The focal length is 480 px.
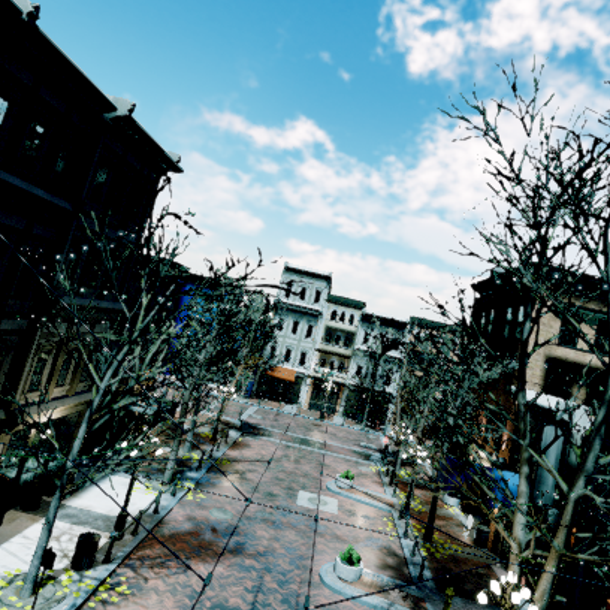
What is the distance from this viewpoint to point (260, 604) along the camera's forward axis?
15703 mm

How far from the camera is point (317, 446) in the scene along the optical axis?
121 ft

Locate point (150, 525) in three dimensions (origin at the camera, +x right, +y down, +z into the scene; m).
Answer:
(-5.53, 8.01, 19.04)

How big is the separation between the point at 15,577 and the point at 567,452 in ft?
59.9

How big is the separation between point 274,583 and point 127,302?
13446mm

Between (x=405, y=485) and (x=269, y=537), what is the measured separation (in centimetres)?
1357

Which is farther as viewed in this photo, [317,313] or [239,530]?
[317,313]

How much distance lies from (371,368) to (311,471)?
22.1m

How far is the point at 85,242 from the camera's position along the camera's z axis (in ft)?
58.9

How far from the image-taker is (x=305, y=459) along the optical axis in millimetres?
32639

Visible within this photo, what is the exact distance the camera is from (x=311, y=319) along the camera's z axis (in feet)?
171

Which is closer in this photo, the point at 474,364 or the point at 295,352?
the point at 474,364

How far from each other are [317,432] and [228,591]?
2578 centimetres

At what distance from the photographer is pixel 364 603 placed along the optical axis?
1673 centimetres

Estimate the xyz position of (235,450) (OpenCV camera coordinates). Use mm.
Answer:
(-4125, 8981, 31338)

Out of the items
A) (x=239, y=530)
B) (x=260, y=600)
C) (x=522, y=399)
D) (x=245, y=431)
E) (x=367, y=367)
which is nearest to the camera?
(x=522, y=399)

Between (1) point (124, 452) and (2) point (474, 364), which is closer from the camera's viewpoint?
(1) point (124, 452)

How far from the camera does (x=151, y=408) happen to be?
2329 cm

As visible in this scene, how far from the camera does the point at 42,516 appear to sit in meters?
18.2

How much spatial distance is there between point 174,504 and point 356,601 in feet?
27.9

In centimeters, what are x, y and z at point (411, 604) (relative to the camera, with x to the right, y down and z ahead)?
(376, 1019, 1709)

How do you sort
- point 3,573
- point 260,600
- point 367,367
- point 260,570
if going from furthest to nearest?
point 367,367 → point 260,570 → point 260,600 → point 3,573

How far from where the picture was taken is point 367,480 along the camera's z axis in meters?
30.8
